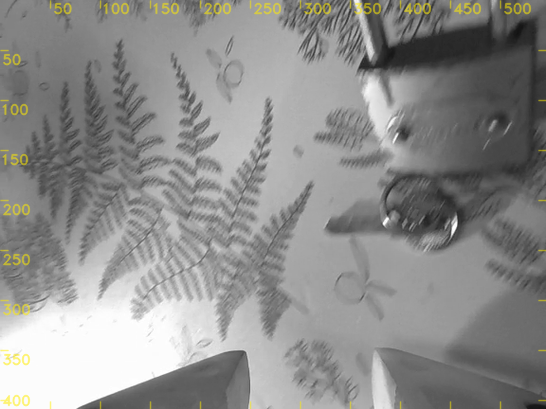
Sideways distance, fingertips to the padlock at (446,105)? right: 2.5 cm
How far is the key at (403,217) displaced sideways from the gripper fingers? right: 2.3 cm
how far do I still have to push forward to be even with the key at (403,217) 1.6 cm
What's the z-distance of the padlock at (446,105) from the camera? 6.8 cm
